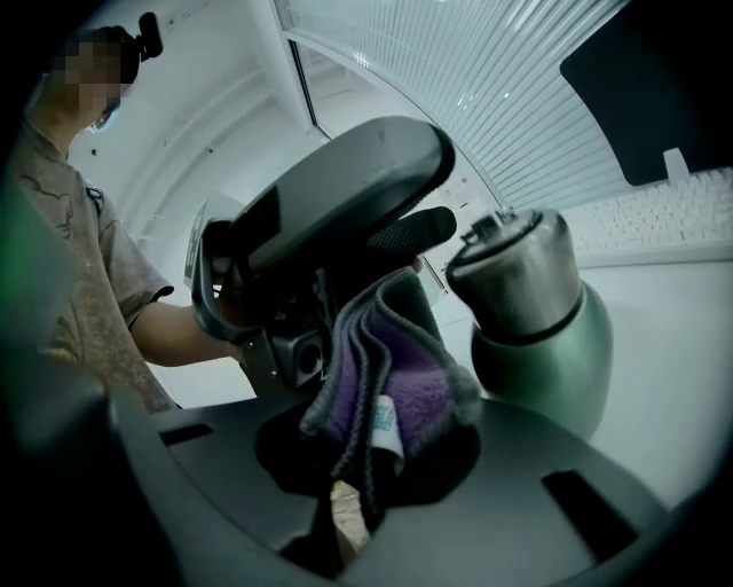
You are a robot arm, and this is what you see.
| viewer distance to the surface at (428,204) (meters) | 1.76 |
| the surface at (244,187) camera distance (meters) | 1.50 |
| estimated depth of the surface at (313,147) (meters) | 1.38 |
